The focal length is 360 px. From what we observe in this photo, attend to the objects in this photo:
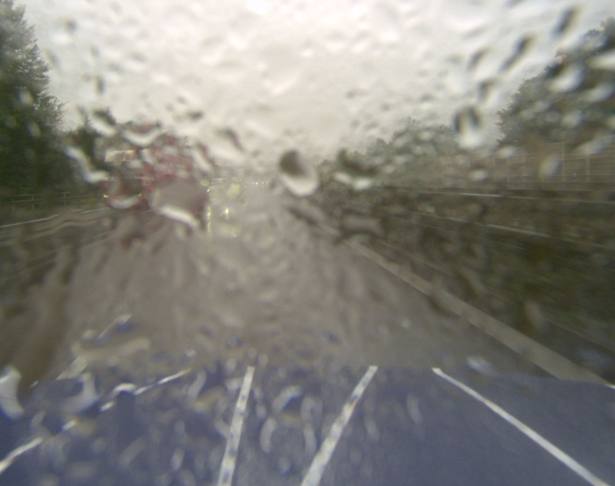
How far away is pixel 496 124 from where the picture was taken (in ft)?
181

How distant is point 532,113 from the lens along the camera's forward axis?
5006 centimetres

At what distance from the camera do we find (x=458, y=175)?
4448 cm

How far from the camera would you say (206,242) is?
8.90 metres

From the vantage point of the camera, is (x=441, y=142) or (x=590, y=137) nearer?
(x=590, y=137)

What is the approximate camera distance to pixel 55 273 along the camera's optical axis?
21.3 ft

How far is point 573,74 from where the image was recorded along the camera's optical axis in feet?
162

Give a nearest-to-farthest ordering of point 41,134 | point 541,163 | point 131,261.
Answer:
1. point 131,261
2. point 41,134
3. point 541,163

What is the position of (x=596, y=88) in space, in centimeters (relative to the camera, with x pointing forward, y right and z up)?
(3195, 2306, 1280)

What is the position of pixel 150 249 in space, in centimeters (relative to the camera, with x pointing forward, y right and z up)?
(879, -404, -17)

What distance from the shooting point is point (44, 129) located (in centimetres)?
2731

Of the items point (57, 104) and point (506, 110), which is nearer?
point (57, 104)

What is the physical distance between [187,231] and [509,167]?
3384cm

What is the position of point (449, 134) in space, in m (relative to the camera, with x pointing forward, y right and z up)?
(71.53, 26.24, 21.10)

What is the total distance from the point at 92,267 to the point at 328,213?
11.4 metres

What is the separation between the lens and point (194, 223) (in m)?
14.1

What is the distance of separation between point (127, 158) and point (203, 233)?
12702 millimetres

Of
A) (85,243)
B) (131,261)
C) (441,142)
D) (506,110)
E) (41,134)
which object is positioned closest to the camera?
(131,261)

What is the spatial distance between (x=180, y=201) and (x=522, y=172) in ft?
98.2

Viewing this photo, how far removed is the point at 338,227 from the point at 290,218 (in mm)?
3172

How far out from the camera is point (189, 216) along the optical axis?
56.1ft

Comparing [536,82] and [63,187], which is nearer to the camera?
[63,187]

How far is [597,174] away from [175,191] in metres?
31.9
